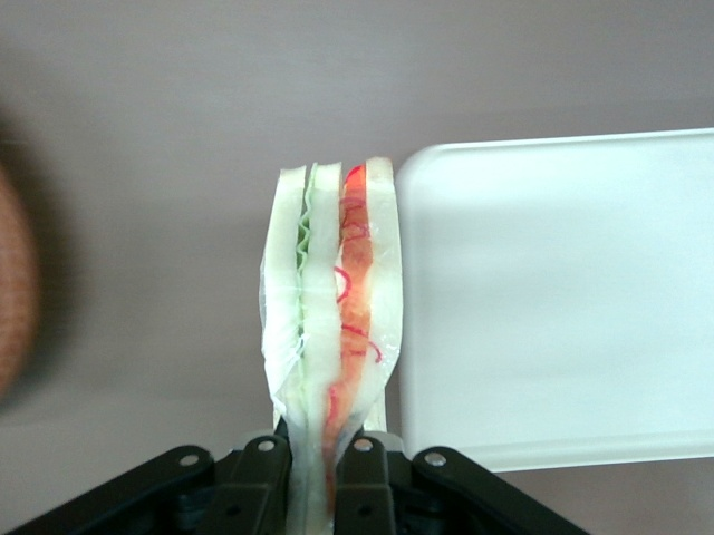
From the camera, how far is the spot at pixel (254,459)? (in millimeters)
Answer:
111mm
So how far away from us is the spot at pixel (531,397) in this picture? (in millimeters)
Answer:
351mm
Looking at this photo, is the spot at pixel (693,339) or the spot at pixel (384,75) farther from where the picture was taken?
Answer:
the spot at pixel (693,339)
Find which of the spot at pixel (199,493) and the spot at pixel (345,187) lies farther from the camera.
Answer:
the spot at pixel (345,187)
